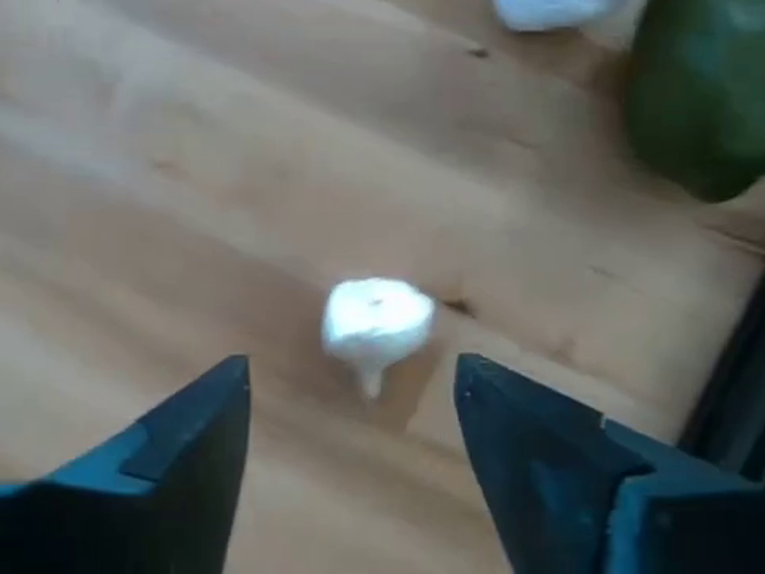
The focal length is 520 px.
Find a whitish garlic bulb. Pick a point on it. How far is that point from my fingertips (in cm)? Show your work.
Where the fingertips would meet: pixel (364, 375), depth ≈ 10.9 cm
Whitish garlic bulb: pixel (376, 321), depth ≈ 16.1 cm
Ahead = object depth − fingertip depth = 16.1 − 10.9 = 5.2 cm
Right of the fingertips ≈ 0.9 cm
Down from the fingertips ≈ -0.8 cm
Total distance = √(ahead² + right² + down²) = √(5.2² + 0.9² + (-0.8)²) = 5.3 cm
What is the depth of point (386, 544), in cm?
19.0
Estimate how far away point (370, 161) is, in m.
0.185
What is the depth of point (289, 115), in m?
0.186
